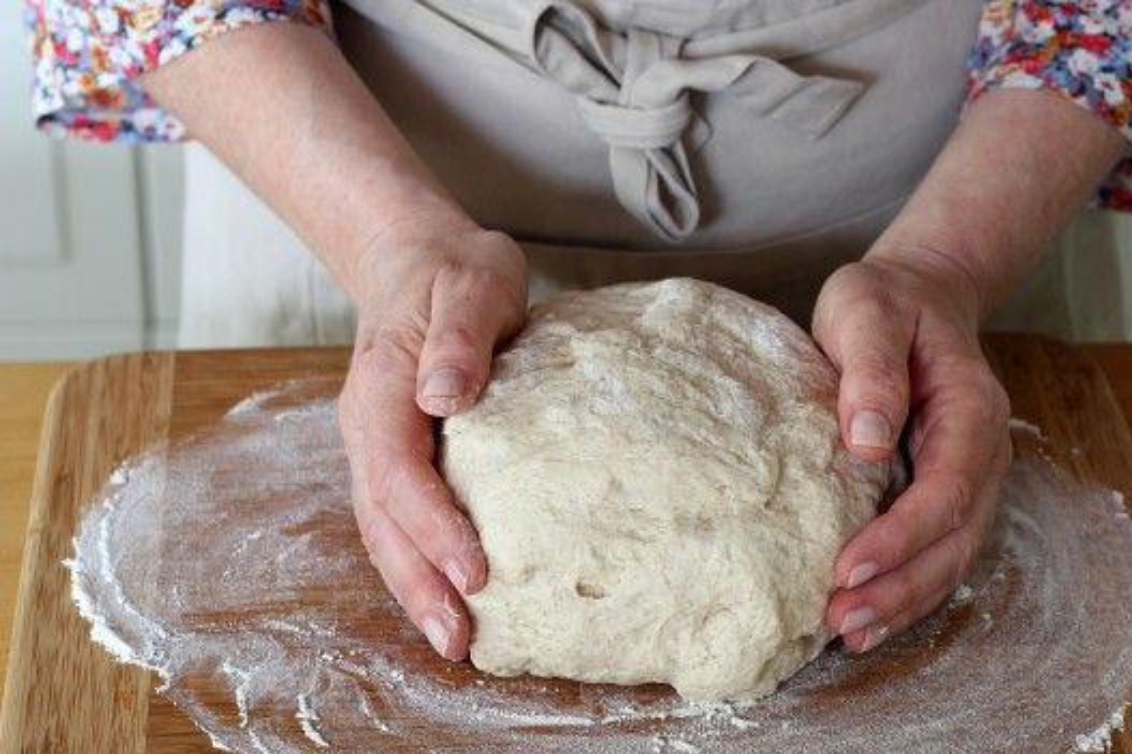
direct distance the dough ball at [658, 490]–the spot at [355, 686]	5.6 inches.
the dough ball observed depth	44.6 inches.
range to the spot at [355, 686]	45.2 inches.
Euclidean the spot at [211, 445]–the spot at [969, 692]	13.8 inches.
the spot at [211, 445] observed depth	50.1 inches.
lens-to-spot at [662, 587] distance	44.4 inches.
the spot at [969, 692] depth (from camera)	45.3 inches.
